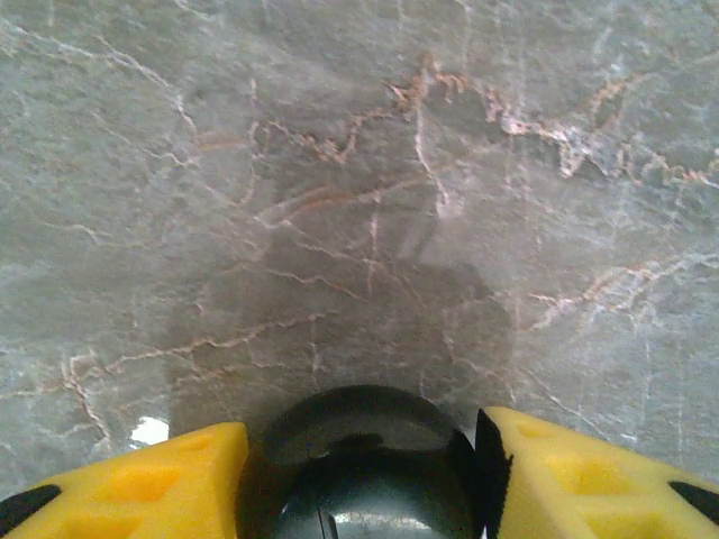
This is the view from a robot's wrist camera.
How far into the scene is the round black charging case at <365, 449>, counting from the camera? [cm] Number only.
7.6
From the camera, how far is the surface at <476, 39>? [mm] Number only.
78
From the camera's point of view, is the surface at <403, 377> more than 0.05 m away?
Yes.
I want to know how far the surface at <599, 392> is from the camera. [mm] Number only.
98
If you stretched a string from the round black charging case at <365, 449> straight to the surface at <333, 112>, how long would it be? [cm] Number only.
6.0
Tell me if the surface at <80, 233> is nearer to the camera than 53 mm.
No.
